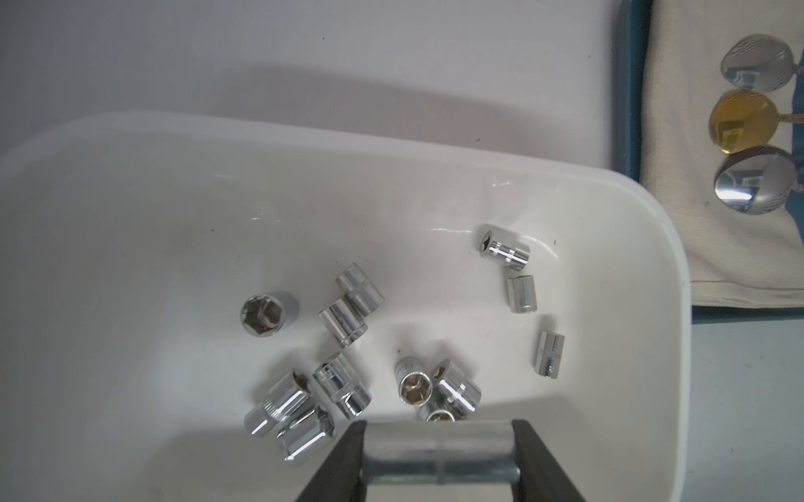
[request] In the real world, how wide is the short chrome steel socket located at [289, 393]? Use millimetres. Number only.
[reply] 16
